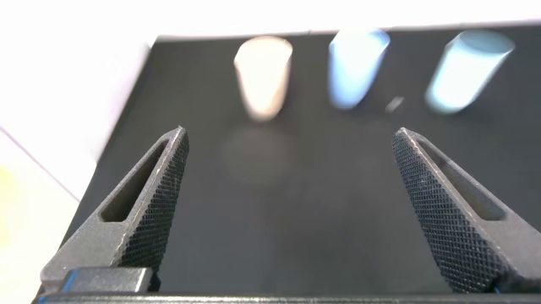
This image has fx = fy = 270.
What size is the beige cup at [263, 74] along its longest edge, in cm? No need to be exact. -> I'd say 13 cm.
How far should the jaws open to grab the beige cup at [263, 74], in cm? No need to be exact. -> It's about 8 cm across.
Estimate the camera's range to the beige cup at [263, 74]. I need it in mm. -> Maybe 387 mm.
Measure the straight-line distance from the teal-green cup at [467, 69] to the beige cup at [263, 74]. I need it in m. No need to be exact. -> Roughly 0.30 m.
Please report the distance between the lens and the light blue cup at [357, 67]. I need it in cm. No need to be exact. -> About 41 cm.
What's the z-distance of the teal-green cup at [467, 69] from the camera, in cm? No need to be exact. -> Somewhere near 39 cm.
